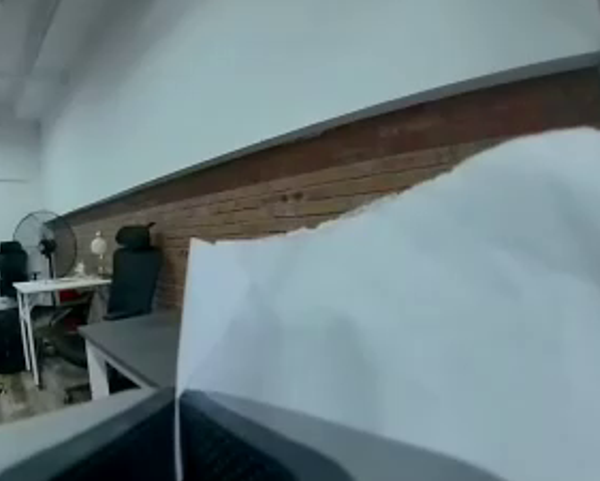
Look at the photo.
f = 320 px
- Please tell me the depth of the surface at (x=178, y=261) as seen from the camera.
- around 1.92 m
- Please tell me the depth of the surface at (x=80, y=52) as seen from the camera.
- around 2.54 m
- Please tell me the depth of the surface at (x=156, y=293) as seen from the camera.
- around 2.09 m
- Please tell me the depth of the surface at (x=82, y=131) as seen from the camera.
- around 2.57 m
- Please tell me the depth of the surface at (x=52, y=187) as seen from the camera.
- around 3.34 m
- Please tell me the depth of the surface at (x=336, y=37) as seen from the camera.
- around 1.06 m
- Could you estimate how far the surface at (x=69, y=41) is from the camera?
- around 2.32 m
